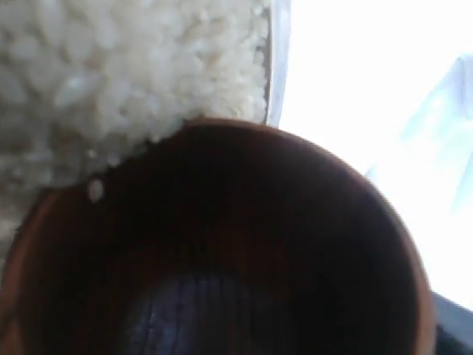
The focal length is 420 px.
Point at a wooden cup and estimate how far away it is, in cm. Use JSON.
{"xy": [210, 281], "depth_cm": 12.3}
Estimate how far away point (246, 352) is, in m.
0.114
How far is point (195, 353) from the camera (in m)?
0.113
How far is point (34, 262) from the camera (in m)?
0.079
